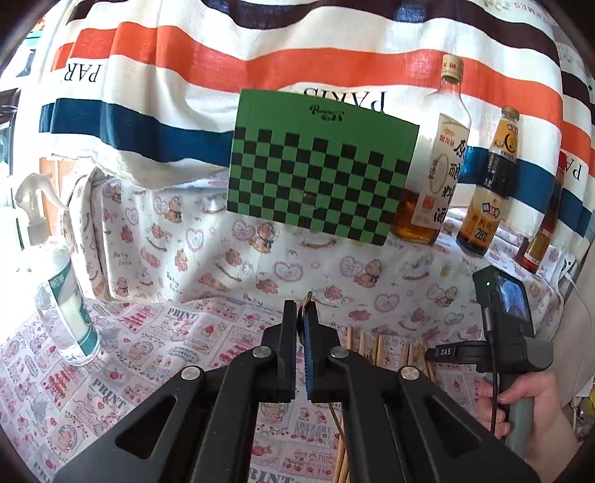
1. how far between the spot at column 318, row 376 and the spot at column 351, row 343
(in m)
About 0.239 m apart.
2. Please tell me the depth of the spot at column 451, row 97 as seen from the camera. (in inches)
Maybe 7.1 in.
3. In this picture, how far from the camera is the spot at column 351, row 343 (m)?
The depth is 0.283 m.
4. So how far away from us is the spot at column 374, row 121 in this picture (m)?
I'd estimate 0.173 m.
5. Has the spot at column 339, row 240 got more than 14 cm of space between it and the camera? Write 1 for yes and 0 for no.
1
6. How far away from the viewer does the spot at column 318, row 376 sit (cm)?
It's roughly 6.9 cm from the lens.
